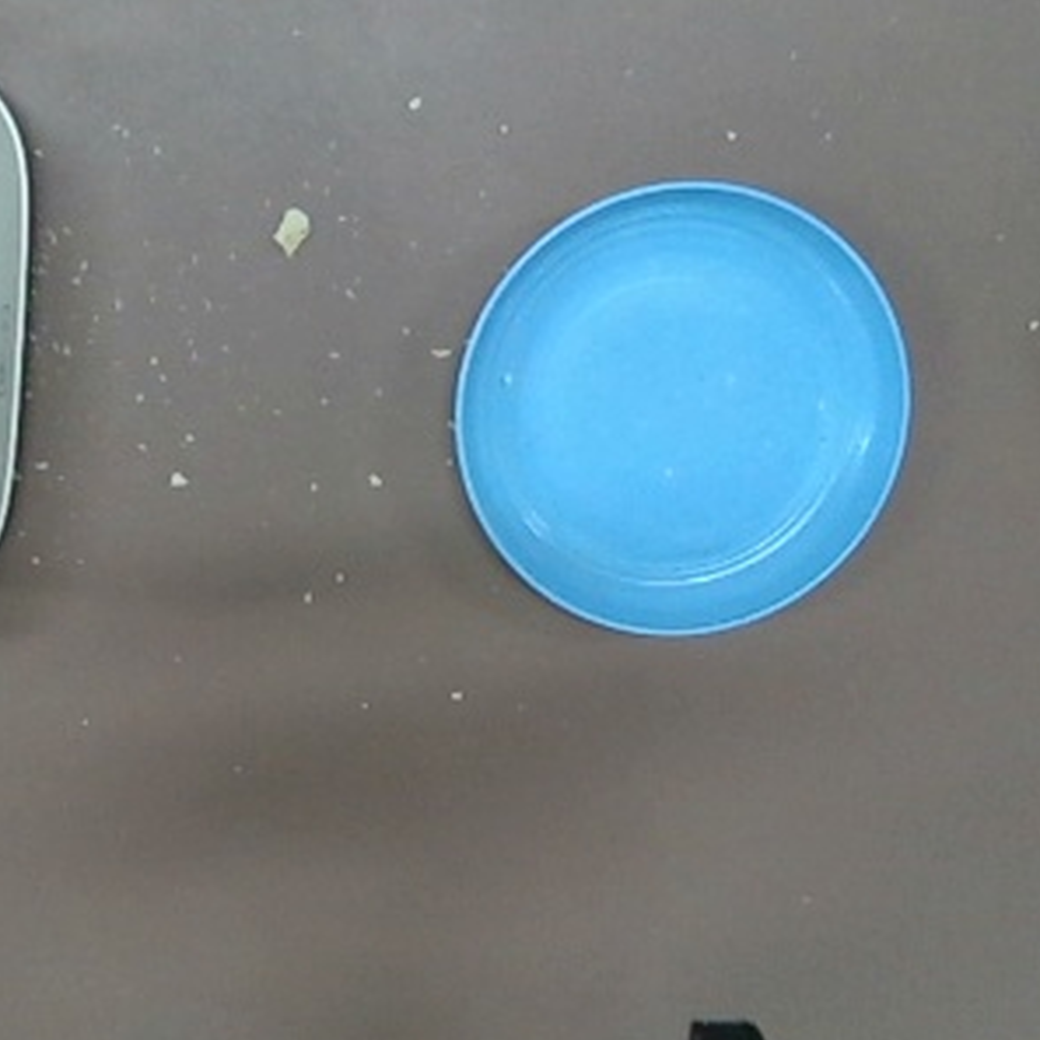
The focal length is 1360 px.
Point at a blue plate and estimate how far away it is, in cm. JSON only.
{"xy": [684, 407], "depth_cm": 60.8}
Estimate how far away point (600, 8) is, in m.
0.57
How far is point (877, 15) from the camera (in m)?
0.57
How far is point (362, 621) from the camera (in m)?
0.63
